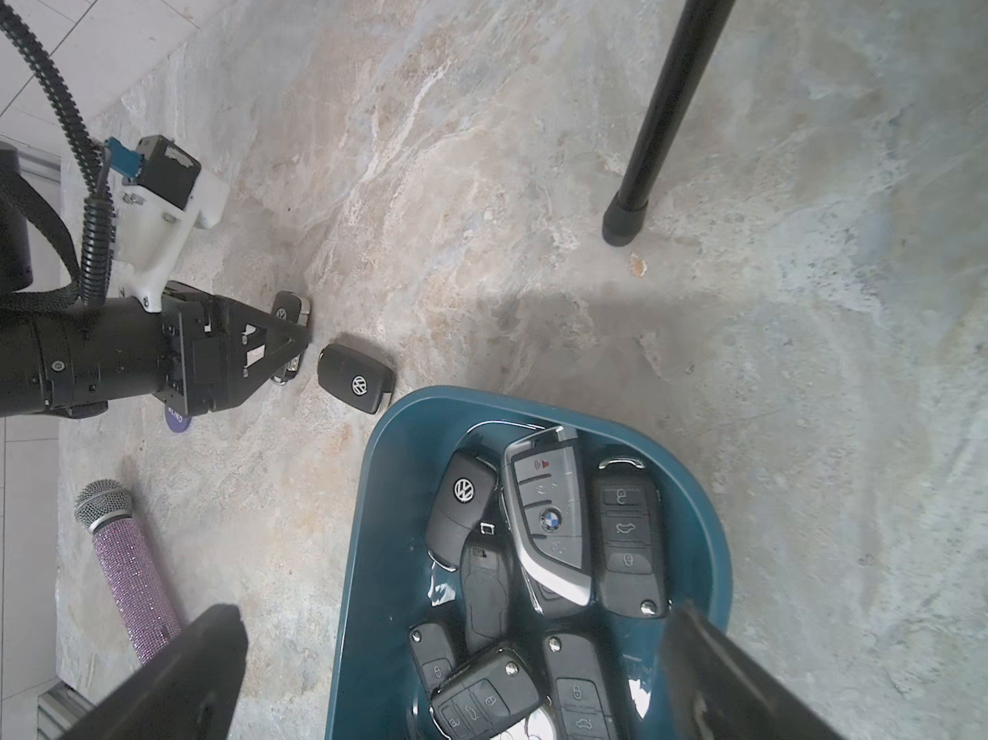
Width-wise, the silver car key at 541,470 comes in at 3.7 centimetres.
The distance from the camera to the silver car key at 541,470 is 22.0 centimetres.
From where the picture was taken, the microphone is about 47.5 centimetres away.
